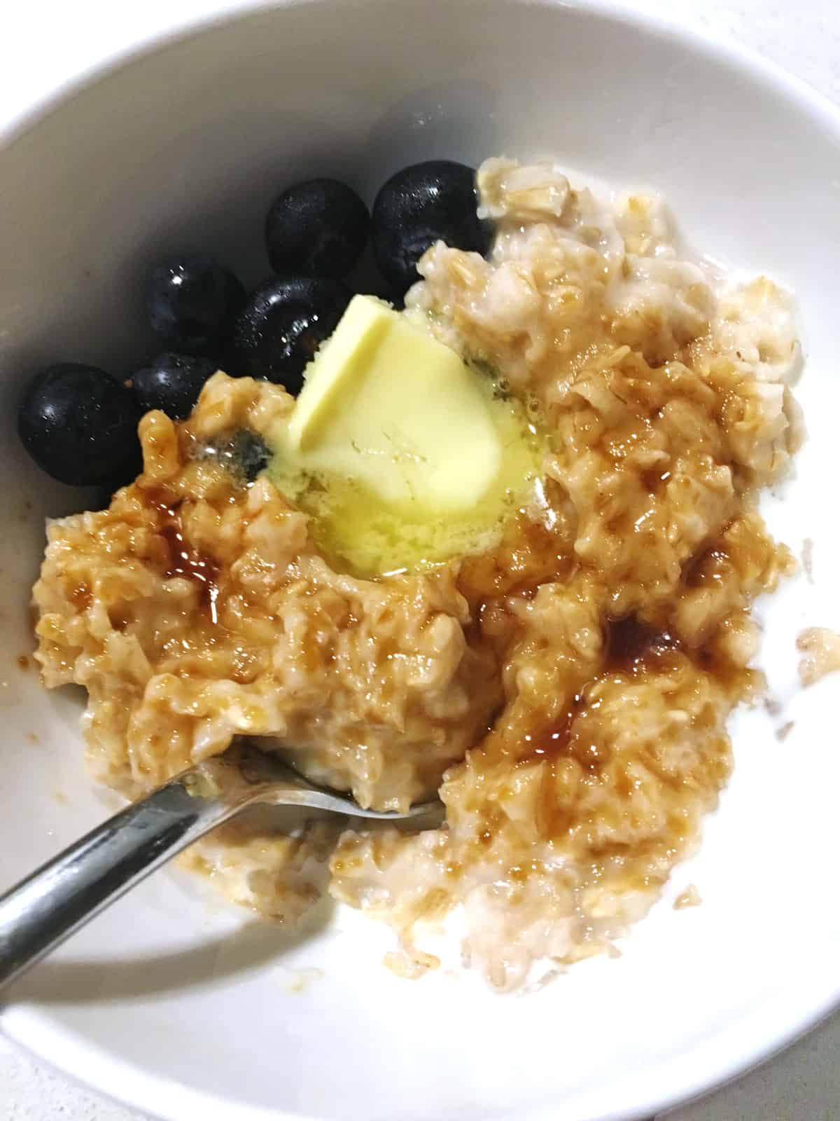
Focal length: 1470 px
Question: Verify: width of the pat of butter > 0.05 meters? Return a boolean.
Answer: False

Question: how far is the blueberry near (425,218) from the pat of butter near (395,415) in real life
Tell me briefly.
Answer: ~0.025 meters

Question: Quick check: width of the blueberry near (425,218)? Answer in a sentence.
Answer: I'd say 0.017 meters.

